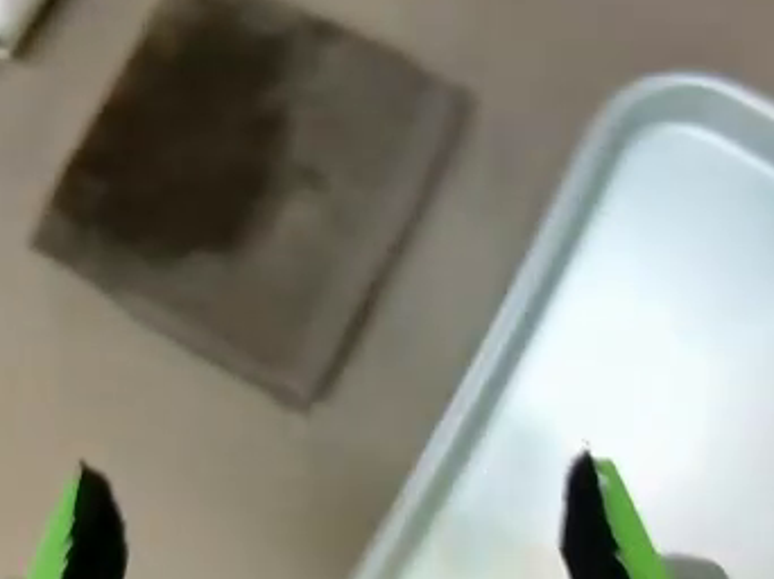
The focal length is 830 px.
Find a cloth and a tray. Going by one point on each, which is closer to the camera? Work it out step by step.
Cloth: pixel (252, 184), depth ≈ 37.5 cm
Tray: pixel (718, 358), depth ≈ 32.7 cm
Comparison: 32.7 < 37.5
Closer to the camera: tray
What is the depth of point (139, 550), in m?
0.368
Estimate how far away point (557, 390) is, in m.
0.339
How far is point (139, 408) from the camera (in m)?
0.379
